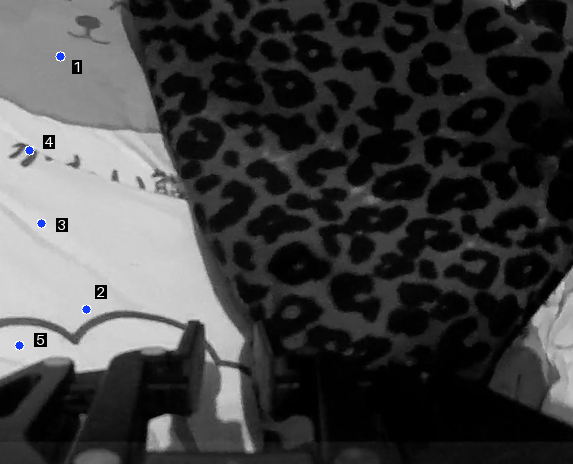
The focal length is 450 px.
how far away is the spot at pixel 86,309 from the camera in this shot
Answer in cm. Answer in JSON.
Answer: {"result_cm": 18.7}
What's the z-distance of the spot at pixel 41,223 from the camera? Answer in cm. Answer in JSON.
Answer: {"result_cm": 18.8}
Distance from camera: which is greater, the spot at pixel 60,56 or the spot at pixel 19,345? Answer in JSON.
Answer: {"result": "spot at pixel 60,56"}
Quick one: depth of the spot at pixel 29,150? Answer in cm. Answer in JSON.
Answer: {"result_cm": 19.1}
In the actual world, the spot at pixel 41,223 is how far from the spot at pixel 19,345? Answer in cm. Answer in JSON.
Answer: {"result_cm": 6.0}
